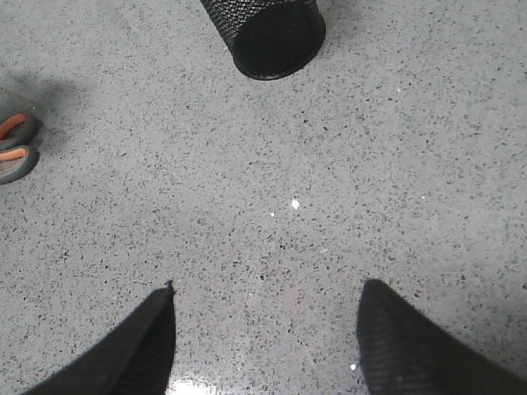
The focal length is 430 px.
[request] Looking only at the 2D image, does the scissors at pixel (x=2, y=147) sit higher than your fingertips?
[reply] yes
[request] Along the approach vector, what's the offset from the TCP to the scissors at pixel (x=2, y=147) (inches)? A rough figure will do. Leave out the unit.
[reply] 12
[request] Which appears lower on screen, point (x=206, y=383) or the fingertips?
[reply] point (x=206, y=383)
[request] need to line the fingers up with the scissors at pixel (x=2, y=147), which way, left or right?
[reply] left
